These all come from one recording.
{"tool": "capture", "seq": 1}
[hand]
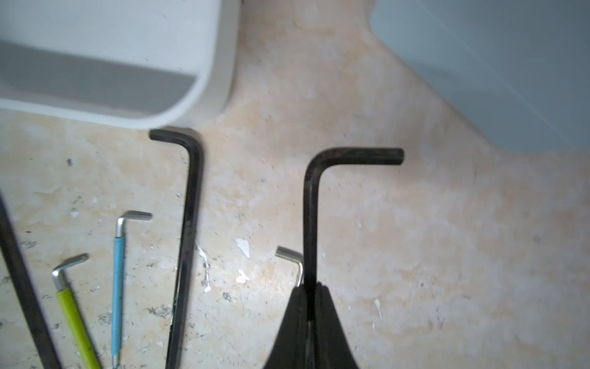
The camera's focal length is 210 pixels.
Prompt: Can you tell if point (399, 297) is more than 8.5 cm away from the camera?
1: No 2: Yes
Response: 2: Yes

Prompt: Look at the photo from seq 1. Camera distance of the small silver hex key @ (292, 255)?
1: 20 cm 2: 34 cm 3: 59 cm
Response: 1: 20 cm

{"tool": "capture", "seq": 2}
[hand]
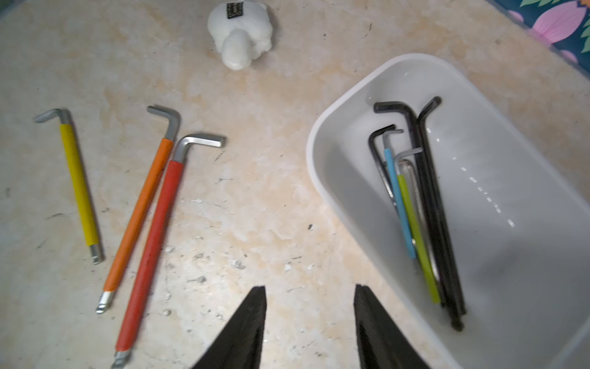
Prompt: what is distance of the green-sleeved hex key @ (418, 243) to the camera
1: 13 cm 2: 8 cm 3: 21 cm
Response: 3: 21 cm

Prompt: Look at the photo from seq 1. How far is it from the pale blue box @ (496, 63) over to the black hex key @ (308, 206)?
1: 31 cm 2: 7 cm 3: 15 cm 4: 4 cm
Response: 3: 15 cm

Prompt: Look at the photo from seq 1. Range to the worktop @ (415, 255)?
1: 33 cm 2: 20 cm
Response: 2: 20 cm

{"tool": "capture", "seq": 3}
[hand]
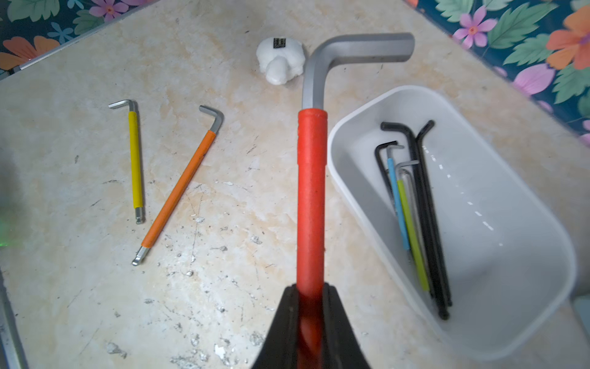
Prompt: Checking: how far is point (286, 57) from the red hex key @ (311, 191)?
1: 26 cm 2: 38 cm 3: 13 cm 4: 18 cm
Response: 1: 26 cm

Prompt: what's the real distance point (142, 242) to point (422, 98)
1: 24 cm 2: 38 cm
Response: 2: 38 cm

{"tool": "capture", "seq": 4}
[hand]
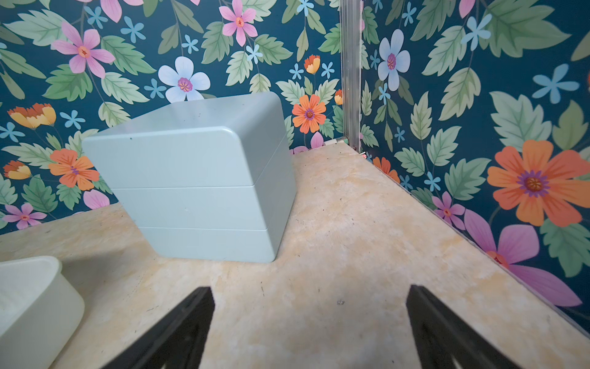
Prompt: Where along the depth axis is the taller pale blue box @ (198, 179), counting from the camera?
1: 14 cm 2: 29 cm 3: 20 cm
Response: 3: 20 cm

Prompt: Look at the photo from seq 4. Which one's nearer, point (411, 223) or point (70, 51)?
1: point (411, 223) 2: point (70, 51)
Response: 1: point (411, 223)

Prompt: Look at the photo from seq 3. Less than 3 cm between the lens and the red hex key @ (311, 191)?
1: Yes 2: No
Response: 2: No

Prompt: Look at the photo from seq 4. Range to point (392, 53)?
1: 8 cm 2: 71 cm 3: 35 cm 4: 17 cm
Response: 3: 35 cm

